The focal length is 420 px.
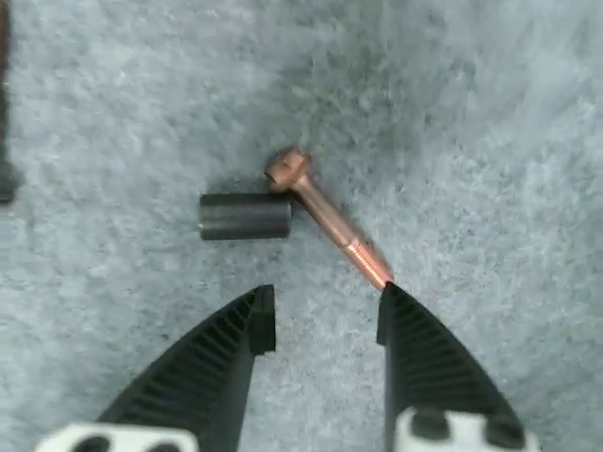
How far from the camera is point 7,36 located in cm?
14.7

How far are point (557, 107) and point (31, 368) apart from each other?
249 mm

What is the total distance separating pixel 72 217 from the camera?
0.545 feet

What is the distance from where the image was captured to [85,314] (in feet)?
0.577

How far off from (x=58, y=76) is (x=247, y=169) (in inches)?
2.95

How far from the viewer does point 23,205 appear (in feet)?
0.533

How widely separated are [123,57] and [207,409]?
130mm

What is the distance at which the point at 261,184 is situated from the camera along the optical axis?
0.174 meters

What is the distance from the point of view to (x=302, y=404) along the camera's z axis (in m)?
0.201

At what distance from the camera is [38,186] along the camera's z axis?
0.530ft

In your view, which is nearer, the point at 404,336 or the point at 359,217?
the point at 404,336

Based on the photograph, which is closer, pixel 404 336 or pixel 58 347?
pixel 404 336

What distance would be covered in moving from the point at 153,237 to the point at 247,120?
0.199 ft

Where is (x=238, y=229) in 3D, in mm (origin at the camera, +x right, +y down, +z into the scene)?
(-23, 1, 160)

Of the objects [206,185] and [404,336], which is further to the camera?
[206,185]

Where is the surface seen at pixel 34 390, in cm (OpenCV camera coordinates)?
(-11.3, 6.9, 18.0)

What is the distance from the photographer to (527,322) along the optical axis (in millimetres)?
208
